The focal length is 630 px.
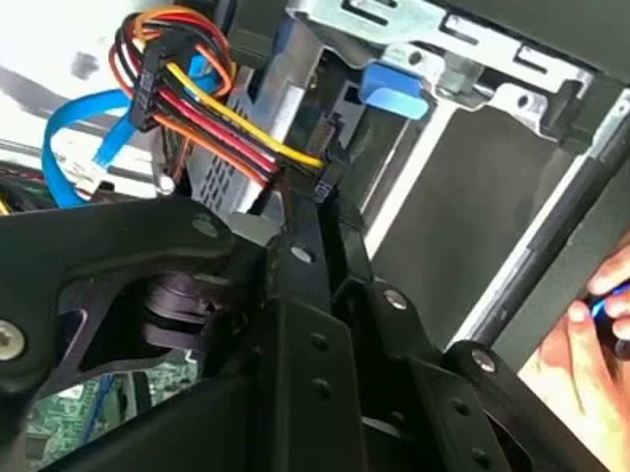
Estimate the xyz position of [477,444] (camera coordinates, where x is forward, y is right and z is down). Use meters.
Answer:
(0.089, 0.023, 0.029)

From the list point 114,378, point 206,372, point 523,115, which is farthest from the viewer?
point 114,378

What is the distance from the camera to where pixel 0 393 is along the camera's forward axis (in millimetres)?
65

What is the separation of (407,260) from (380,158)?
0.10 meters

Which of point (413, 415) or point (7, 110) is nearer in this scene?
point (413, 415)

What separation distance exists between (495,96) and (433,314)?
0.337ft

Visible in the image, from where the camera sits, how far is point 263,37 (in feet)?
0.43

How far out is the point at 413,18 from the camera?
140mm

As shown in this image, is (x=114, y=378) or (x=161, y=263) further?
(x=114, y=378)

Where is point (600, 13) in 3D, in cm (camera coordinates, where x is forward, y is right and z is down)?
(14.9, 6.4, -5.0)

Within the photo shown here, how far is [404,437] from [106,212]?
2.31 inches

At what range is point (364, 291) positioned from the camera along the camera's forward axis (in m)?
0.13

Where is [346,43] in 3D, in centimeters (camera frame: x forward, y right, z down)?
(15.8, 0.8, -4.8)

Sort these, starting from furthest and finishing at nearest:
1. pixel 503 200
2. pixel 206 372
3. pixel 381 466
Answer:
pixel 503 200
pixel 206 372
pixel 381 466

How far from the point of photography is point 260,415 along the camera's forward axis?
8.0 cm

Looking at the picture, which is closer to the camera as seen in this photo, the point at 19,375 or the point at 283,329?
the point at 19,375

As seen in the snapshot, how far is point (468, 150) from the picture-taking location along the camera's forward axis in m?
0.25

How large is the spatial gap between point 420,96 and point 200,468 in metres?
0.12

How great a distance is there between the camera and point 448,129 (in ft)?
0.86

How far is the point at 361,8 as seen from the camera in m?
0.14

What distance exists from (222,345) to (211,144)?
63 mm

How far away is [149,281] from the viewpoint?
10.7 cm

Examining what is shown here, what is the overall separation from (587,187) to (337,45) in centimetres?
8.2
